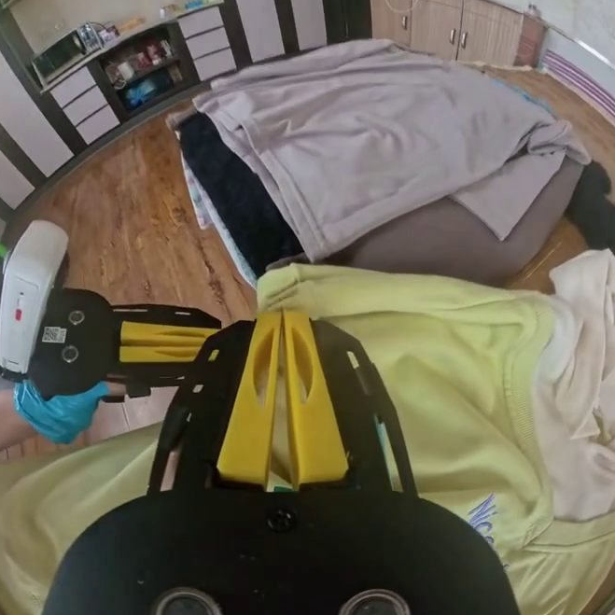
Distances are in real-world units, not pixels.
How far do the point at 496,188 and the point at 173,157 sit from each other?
1.986 meters

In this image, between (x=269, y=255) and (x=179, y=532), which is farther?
(x=269, y=255)

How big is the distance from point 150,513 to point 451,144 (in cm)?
45.6

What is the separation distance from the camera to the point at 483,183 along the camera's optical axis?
0.882 feet

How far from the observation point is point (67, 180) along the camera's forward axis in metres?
1.794

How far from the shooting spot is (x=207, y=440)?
0.201 ft

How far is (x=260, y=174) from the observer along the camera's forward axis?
32.9cm

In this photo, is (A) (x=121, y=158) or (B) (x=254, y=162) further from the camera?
(A) (x=121, y=158)

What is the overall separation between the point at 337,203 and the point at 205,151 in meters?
0.312

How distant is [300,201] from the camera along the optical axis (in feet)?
0.894

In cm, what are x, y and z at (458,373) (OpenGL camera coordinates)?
(12.3, -5.2, -18.9)

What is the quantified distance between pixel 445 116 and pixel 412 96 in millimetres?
81

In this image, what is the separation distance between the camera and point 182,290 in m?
1.060

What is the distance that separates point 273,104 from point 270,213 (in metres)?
0.252

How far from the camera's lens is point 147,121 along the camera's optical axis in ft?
6.473

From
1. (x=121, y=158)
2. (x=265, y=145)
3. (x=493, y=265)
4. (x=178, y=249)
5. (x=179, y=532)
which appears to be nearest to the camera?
(x=179, y=532)

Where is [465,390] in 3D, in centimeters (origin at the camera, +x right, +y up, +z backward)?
(12.9, -6.6, -18.6)

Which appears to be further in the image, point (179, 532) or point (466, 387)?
point (466, 387)

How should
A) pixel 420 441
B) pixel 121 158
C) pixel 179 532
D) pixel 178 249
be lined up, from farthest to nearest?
1. pixel 121 158
2. pixel 178 249
3. pixel 420 441
4. pixel 179 532

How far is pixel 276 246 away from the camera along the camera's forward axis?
0.970 feet

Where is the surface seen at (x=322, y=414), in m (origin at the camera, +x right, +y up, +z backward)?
(0.005, -0.031, -0.073)

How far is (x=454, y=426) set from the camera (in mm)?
170

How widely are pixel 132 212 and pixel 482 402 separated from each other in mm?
1826
